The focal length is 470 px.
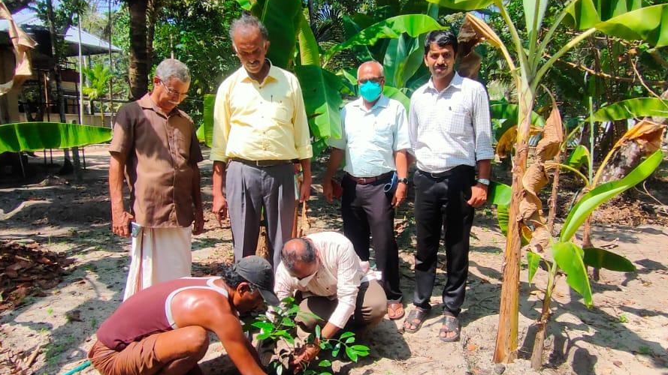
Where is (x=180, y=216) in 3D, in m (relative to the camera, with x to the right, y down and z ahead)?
(-0.94, 0.18, 2.86)

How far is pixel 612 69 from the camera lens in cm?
577

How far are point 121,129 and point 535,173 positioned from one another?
91.8 inches

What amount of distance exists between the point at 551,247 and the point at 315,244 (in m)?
1.21

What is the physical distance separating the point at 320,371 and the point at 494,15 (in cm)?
563

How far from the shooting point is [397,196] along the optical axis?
3.21 metres

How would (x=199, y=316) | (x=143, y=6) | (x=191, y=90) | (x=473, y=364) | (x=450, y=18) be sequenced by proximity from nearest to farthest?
(x=199, y=316)
(x=473, y=364)
(x=143, y=6)
(x=191, y=90)
(x=450, y=18)

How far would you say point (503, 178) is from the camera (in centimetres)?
989

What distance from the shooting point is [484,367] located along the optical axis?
8.96 feet

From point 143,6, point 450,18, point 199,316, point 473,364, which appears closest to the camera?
point 199,316

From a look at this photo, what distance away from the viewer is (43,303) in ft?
10.9

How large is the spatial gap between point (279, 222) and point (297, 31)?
152 centimetres

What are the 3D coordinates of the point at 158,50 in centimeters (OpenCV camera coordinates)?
(-460, -359, 1230)

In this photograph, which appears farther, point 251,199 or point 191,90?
point 191,90

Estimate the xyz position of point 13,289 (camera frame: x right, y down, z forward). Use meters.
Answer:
(-2.43, 0.78, 3.50)

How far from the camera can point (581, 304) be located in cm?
361

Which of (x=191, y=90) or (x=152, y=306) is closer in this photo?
(x=152, y=306)

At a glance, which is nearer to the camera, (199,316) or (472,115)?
(199,316)

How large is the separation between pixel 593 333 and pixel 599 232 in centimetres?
336

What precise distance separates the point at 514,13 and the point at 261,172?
16.8 ft

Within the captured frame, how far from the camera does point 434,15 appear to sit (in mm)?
5235

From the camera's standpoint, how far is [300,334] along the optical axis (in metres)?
3.06

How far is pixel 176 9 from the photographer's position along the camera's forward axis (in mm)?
11685
